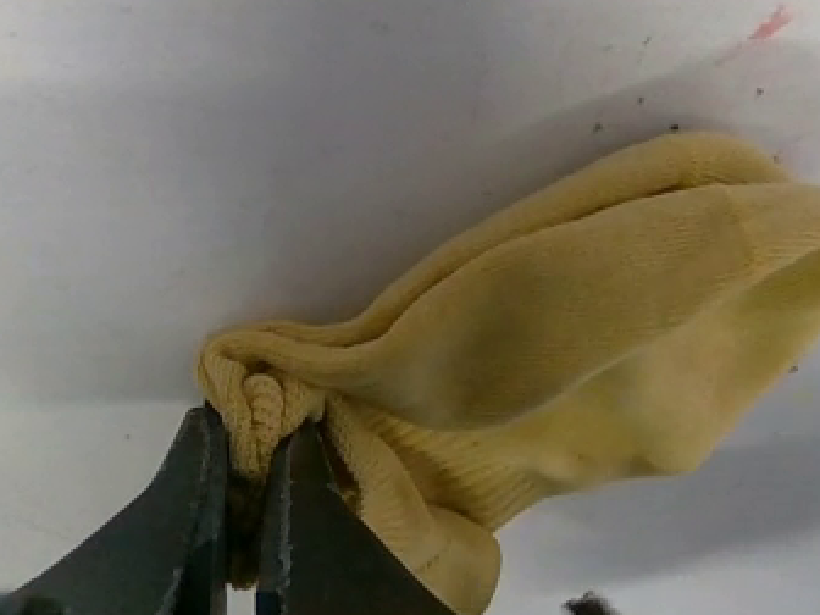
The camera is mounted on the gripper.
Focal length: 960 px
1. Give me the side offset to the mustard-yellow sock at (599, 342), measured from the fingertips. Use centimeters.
4.6cm right to line up with the mustard-yellow sock at (599, 342).
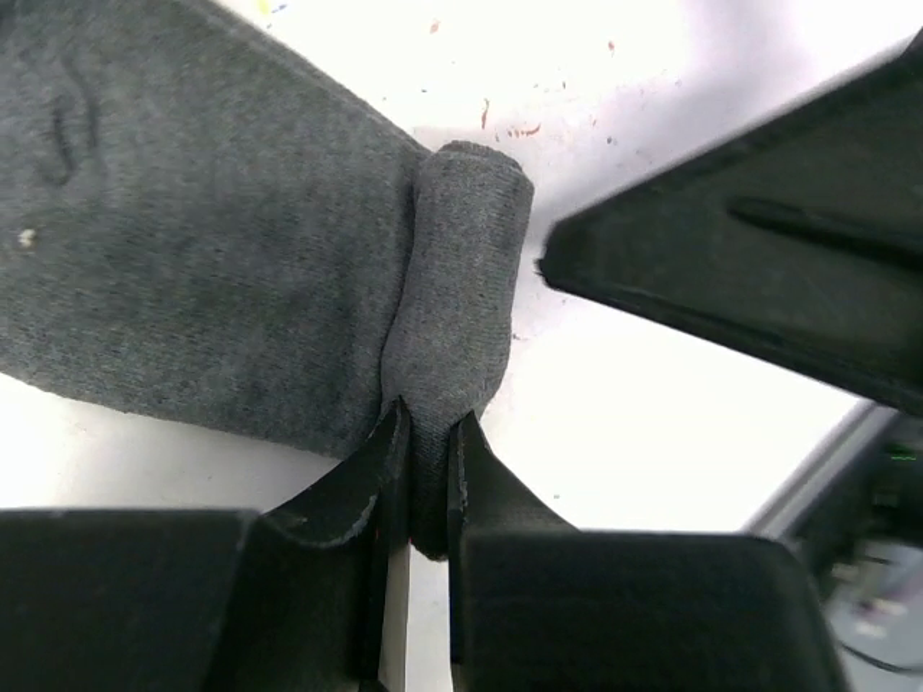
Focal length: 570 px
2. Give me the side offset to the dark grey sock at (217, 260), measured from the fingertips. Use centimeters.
5.1cm left to line up with the dark grey sock at (217, 260).
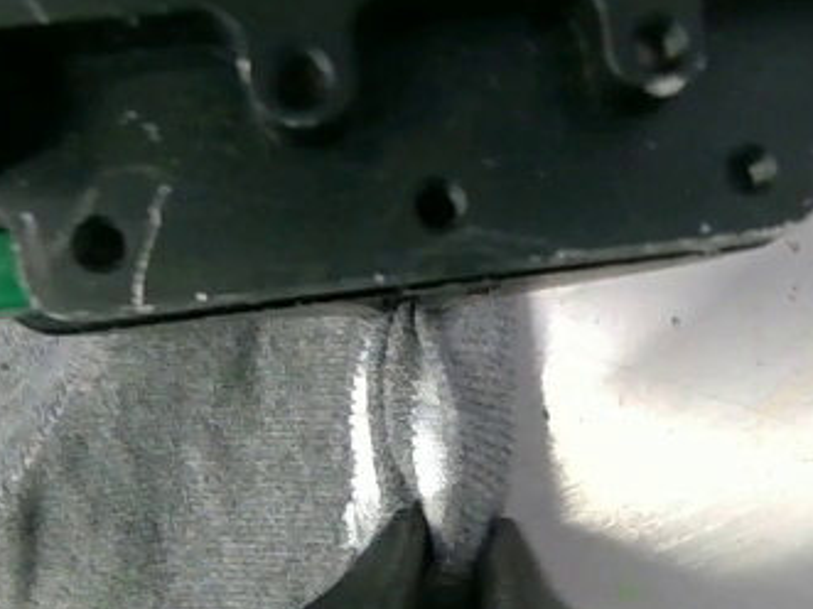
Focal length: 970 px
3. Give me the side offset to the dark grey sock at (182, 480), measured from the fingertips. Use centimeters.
4.9cm left to line up with the dark grey sock at (182, 480).
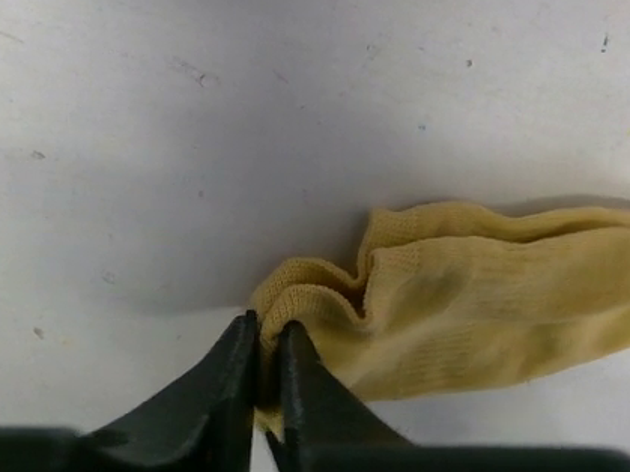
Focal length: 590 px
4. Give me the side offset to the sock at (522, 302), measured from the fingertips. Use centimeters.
7.2cm right to line up with the sock at (522, 302).
